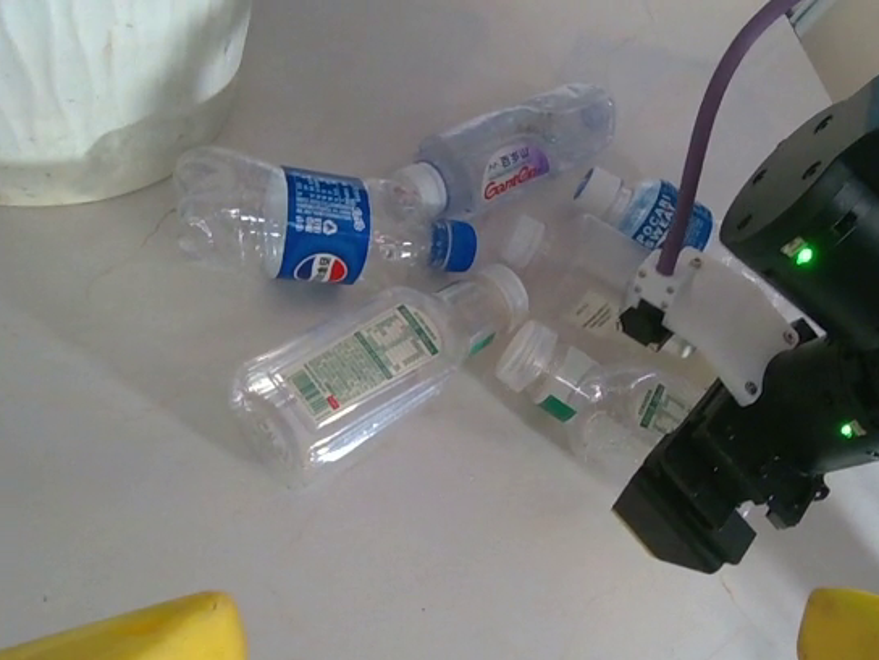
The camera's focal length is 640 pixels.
Would you say the white-capped bottle at (317, 397) is less than 0.14 meters from the gripper's fingertips?
no
Quick check: fingertips to the blue label at (327, 206), along the approach axis, how far? Reply in plain English.
I'd say 0.248 meters.
What up/down adjustment of the end effector, in its own frame, centers it on the blue label at (327, 206)? Reply in plain English.
You need 0.017 meters up.
